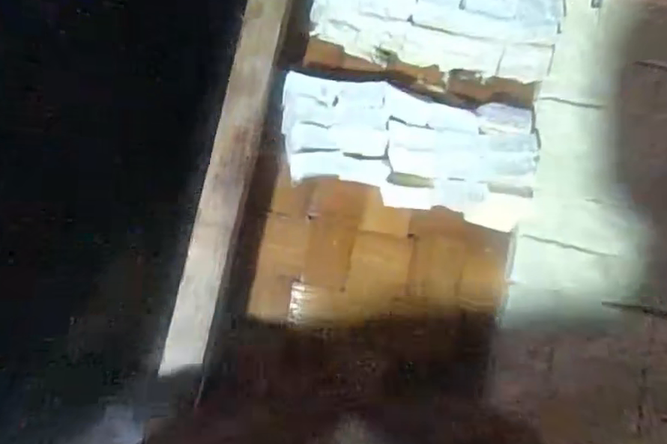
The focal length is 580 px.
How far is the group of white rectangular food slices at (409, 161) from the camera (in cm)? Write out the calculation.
Edges: (281, 127), (534, 174)
Actual size ~ 17.8 cm
Apparent size = sqrt((534 - 281)**2 + (174 - 127)**2) = 257 px
Distance from the camera = focal length * actual size / apparent size = 580 * 17.8 / 257 = 40.2 cm
